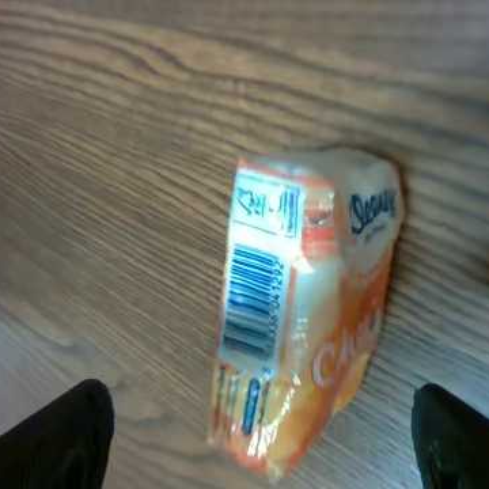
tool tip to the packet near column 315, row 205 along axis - 1.2cm
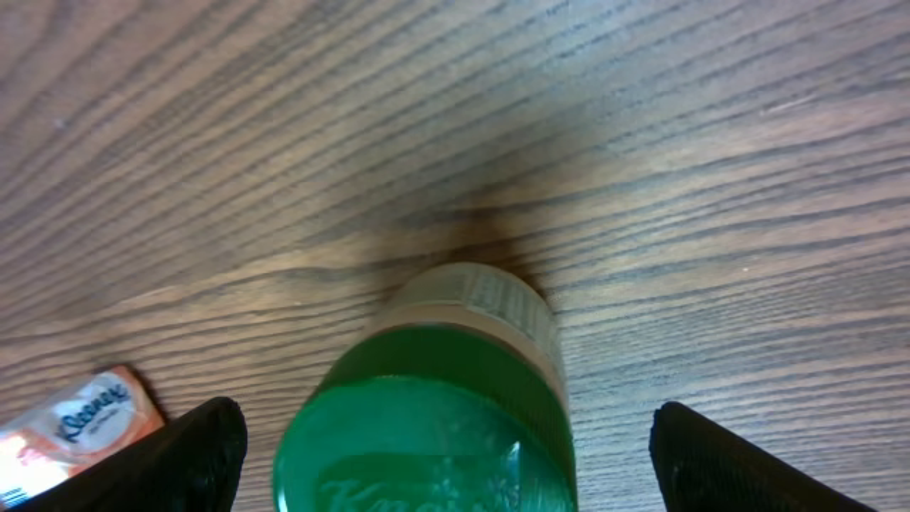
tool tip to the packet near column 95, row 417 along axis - 6.4cm
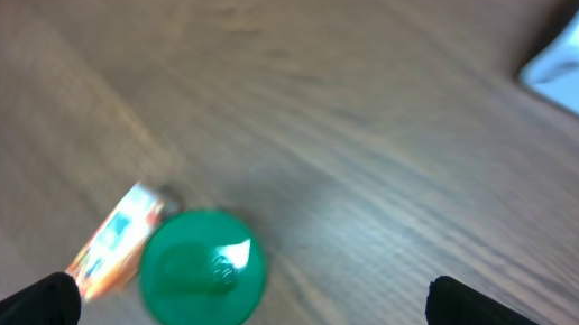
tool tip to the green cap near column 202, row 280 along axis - 6.9cm
